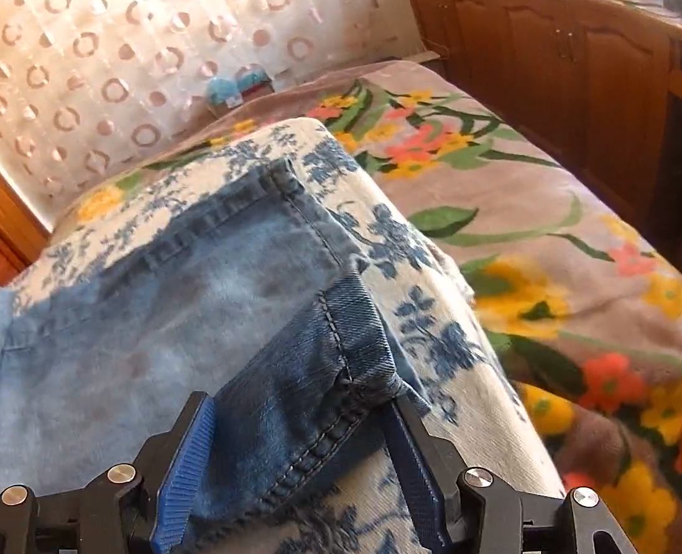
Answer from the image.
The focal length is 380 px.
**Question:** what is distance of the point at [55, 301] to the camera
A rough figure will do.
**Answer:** About 24 cm

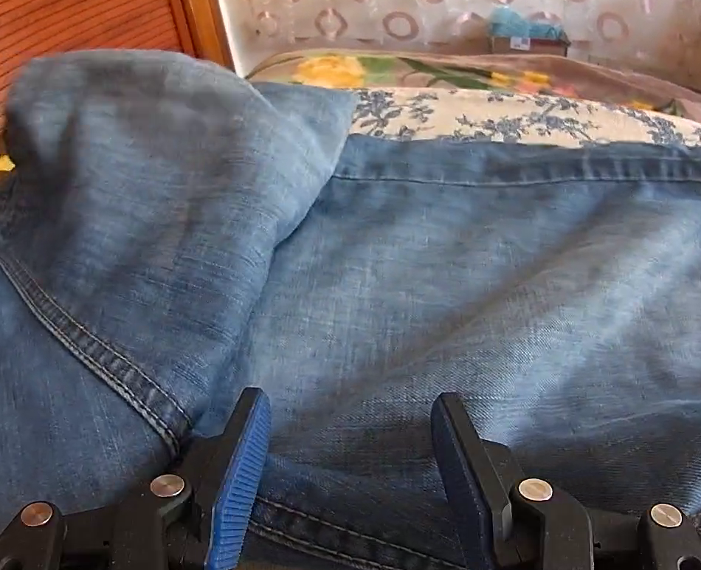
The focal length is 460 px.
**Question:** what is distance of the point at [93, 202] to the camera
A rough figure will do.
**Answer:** About 18 cm

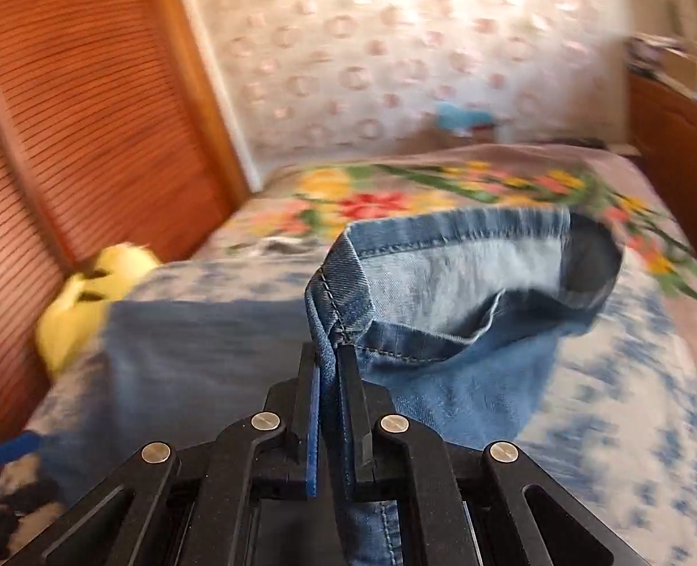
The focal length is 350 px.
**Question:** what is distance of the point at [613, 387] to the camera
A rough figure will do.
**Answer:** About 21 cm

